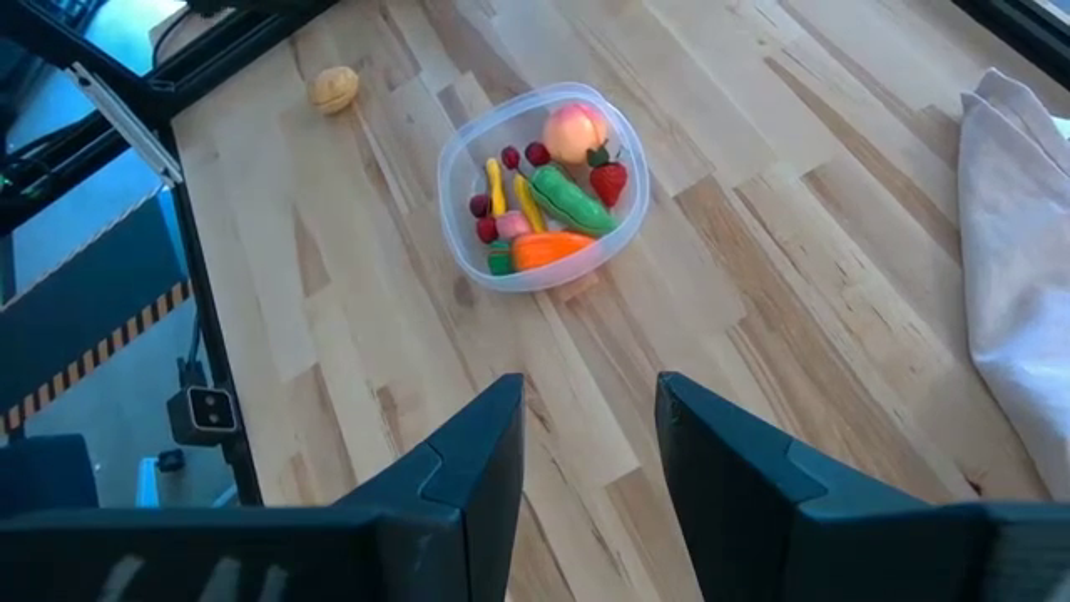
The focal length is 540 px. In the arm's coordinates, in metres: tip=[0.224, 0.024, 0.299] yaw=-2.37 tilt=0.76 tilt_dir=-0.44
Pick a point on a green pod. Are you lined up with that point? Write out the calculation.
Green pod: pixel (574, 208)
Spot straight below the gripper: (700, 470)
Gap right in the picture ≈ -0.079 m
Gap up in the picture ≈ 0.208 m
Picture right, in the arm's axes = (cos(yaw), sin(yaw)) = (cos(-2.37), sin(-2.37)) = (-0.717, -0.697)
Picture up, in the arm's axes = (-sin(yaw), cos(yaw)) = (0.697, -0.717)
Move = gap right · picture right + gap up · picture up = -0.079 · (-0.717, -0.697) + 0.208 · (0.697, -0.717) = (0.202, -0.094) m
New position = tip + move = (0.224, 0.024) + (0.202, -0.094) = (0.426, -0.070) m
Length of the move = √(0.202² + (-0.094)²) = 0.223 m
Lined up (within 0.02 m)? 0.223 ≥ 0.02, so no
